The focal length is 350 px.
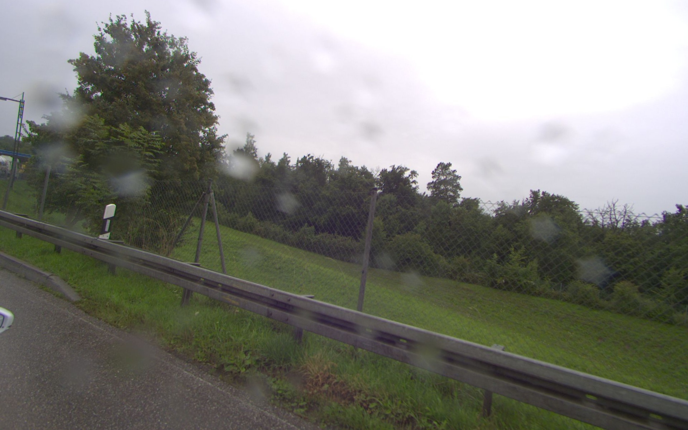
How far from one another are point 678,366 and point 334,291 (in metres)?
27.5

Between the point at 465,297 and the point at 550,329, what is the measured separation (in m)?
8.25

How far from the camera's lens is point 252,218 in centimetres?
6172

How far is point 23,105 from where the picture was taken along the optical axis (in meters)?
34.9

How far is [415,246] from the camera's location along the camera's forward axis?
1703 inches

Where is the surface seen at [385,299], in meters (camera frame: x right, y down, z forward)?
(3.70, 6.67, 32.57)

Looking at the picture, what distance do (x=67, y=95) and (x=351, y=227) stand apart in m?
59.6

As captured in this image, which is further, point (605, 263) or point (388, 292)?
point (605, 263)

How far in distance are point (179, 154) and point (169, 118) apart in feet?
5.45

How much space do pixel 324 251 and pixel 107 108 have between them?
128ft

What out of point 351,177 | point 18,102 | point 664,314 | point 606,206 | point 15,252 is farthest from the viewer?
point 351,177

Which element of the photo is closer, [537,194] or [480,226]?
[480,226]

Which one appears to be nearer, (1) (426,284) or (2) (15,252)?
(2) (15,252)

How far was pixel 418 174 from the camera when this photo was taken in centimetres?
7976

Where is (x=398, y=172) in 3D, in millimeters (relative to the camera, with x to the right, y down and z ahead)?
(11612, -10948, 77836)

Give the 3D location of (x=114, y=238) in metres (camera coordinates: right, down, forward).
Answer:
(-3.77, 0.21, 5.76)

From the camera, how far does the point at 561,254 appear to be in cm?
5149

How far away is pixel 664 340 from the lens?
2881 cm

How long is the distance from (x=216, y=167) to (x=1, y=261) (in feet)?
40.0

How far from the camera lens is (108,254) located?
5.55 meters

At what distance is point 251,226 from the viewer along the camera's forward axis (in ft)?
204

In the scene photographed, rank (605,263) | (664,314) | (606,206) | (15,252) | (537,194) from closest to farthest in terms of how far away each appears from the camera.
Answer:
1. (15,252)
2. (664,314)
3. (605,263)
4. (606,206)
5. (537,194)

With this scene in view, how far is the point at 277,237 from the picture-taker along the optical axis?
55.8m
